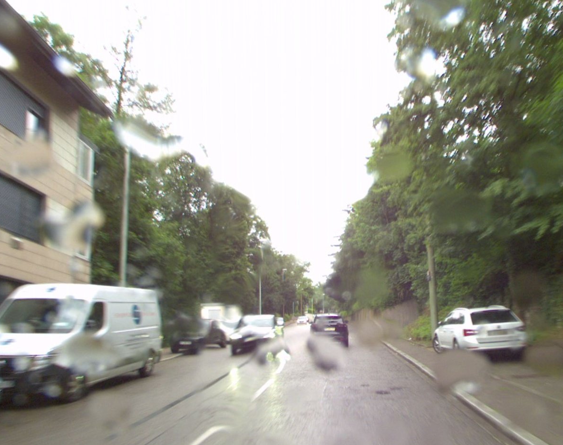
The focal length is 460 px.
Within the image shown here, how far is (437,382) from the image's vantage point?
934 cm

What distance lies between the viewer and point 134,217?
2357cm

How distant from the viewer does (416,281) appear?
1065 inches

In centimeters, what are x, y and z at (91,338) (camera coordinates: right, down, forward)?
(-399, 247, 1003)

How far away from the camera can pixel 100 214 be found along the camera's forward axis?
21.1 m

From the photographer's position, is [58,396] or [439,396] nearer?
[439,396]

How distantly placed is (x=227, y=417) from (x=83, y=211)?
495 inches

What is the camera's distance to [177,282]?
24.2 m

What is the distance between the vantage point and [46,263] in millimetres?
14558

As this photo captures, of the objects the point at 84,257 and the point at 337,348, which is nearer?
the point at 84,257

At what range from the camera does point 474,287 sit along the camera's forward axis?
1906cm

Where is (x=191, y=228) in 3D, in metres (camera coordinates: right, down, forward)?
(-9.84, 0.96, 53.99)

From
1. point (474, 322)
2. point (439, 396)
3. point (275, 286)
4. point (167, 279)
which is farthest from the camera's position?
point (275, 286)

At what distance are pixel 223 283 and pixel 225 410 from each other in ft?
158

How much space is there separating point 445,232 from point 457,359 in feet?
16.2

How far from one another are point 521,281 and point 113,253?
687 inches

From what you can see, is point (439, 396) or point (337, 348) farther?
point (337, 348)

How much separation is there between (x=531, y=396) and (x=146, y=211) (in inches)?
774

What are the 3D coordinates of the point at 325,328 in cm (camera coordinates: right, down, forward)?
(202, 475, 2035)

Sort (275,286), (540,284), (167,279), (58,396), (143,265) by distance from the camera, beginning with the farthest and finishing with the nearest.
(275,286), (167,279), (143,265), (540,284), (58,396)

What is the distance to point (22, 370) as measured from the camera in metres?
8.70

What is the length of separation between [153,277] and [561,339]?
60.5ft

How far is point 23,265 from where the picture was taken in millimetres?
13518
